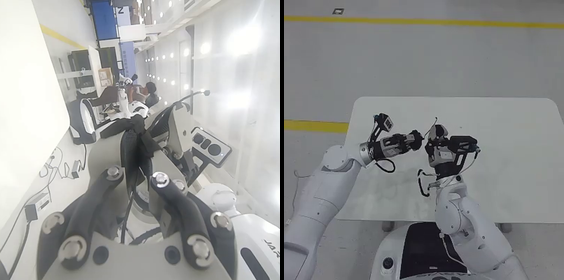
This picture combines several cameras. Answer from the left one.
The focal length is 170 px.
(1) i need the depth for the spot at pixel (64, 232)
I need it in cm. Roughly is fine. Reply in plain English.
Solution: The distance between the lens and the spot at pixel (64, 232) is 8 cm.
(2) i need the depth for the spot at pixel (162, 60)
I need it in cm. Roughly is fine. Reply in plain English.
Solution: The distance between the lens and the spot at pixel (162, 60) is 673 cm.
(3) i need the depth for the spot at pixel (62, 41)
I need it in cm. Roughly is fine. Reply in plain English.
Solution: The distance between the lens and the spot at pixel (62, 41) is 289 cm.
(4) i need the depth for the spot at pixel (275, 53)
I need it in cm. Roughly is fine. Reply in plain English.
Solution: The distance between the lens and the spot at pixel (275, 53) is 337 cm.
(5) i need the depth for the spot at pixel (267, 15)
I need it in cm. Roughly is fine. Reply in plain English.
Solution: The distance between the lens and the spot at pixel (267, 15) is 342 cm.
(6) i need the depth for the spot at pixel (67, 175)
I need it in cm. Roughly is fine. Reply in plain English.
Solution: The distance between the lens and the spot at pixel (67, 175) is 216 cm.
